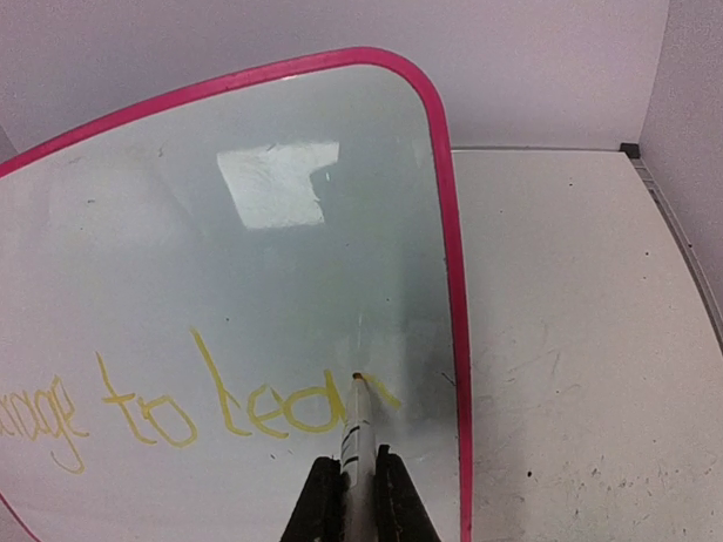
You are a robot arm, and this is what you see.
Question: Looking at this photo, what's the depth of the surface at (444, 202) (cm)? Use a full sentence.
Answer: The surface at (444, 202) is at a depth of 12.9 centimetres.

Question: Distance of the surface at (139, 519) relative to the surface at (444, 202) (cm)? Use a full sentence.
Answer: The actual distance between the surface at (444, 202) and the surface at (139, 519) is close to 23.8 centimetres.

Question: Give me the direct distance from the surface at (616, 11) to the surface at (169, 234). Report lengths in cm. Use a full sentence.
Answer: As the crow flies, the surface at (616, 11) to the surface at (169, 234) is 53.9 centimetres.

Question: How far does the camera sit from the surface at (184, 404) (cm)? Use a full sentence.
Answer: The surface at (184, 404) appears at a camera distance of 15.7 centimetres.

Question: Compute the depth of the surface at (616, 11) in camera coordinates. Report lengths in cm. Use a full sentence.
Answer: The surface at (616, 11) has a depth from the camera of 35.7 centimetres.

